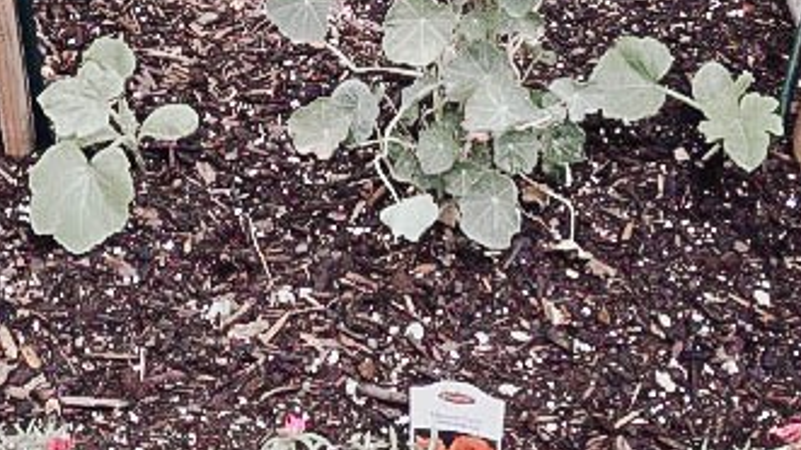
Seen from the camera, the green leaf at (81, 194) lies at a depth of 1.42 metres.
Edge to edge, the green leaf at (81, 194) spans 0.07 metres.
